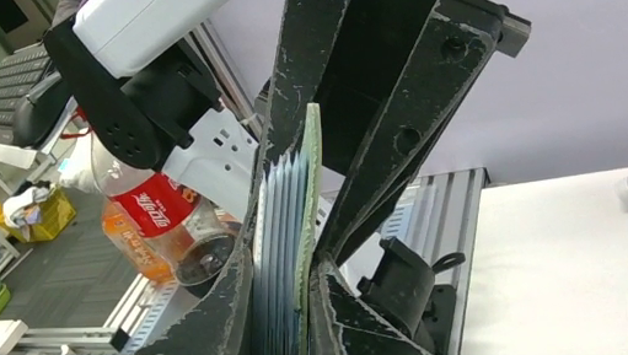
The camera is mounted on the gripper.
Q: Distance of pixel (531, 182) relative to pixel (70, 204)?
A. 207.3 inches B. 83.9 inches C. 131.9 inches
A: C.
Q: What's the distance to pixel (322, 291) from the camera position?
A. 2.9 inches B. 4.3 inches C. 2.0 inches
A: B.
Q: Pixel (531, 182) or pixel (82, 247), which one's closer?
A. pixel (82, 247) B. pixel (531, 182)
A: B.
Q: Measure pixel (82, 247) to pixel (322, 291), straight line.
A. 241.6 inches B. 129.1 inches
A: B.
Q: Quick one: depth of pixel (554, 166)?
A. 27.8 inches B. 60.1 inches C. 40.8 inches D. 88.3 inches
A: A.
